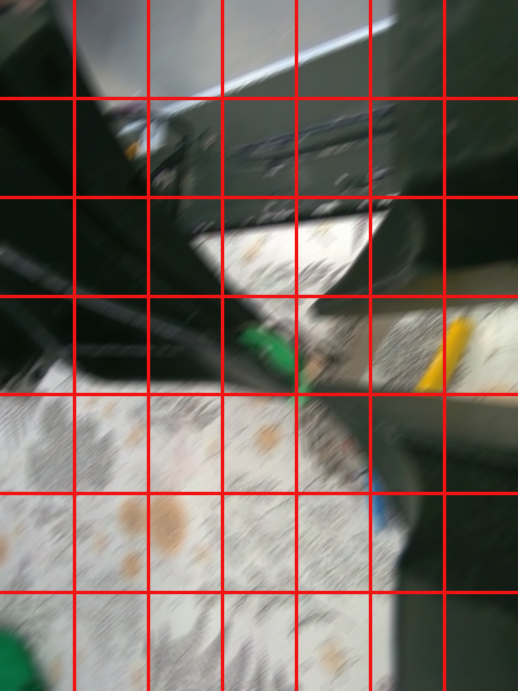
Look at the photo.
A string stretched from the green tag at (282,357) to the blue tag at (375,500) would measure 14 centimeters.
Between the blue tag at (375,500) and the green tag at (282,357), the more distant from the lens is the blue tag.
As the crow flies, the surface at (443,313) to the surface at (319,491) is 13 centimeters.
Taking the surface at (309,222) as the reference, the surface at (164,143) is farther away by 10 centimeters.
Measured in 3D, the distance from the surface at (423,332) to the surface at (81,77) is 20 centimeters.
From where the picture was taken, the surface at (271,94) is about 32 centimeters away.
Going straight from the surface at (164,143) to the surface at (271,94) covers 12 centimeters.
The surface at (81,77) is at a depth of 10 centimeters.
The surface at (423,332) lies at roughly 24 centimeters from the camera.
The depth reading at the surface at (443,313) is 23 centimeters.
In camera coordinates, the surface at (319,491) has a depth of 26 centimeters.
